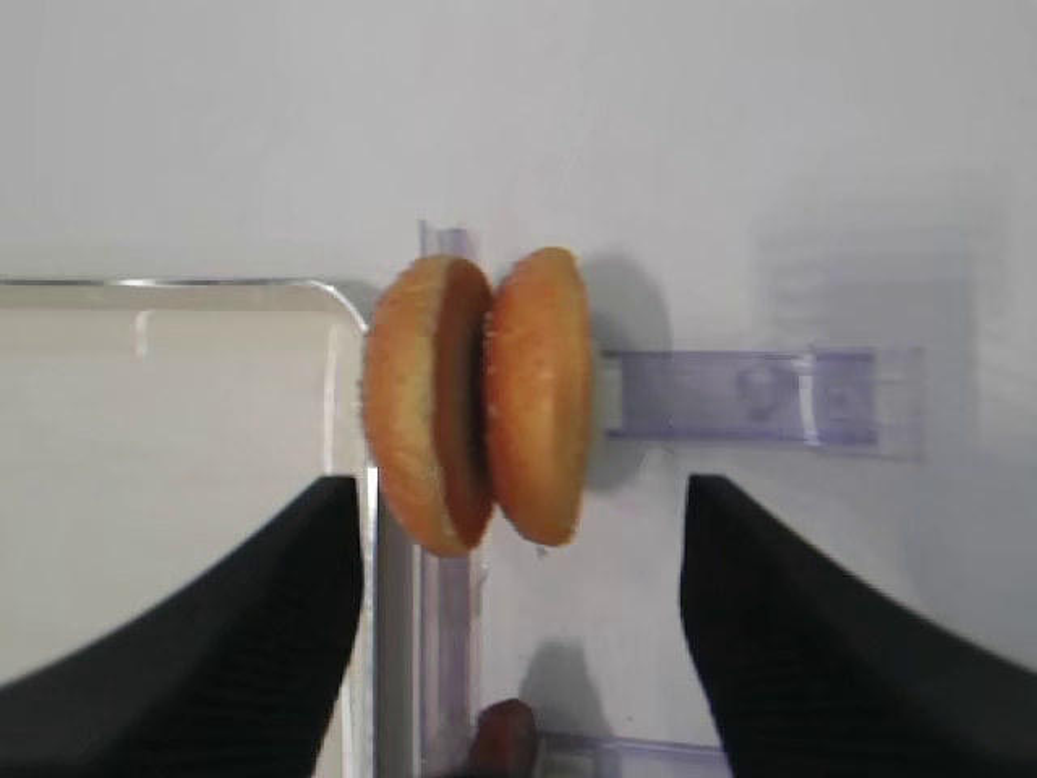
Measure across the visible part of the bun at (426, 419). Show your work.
Real span: about 8.4 cm
Edges: (425, 258), (427, 550)
Span in pixels = sqrt((427 - 425)^2 + (550 - 258)^2) = 292 px
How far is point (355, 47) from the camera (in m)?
0.324
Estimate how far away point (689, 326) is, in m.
0.299
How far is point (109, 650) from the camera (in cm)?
7.3
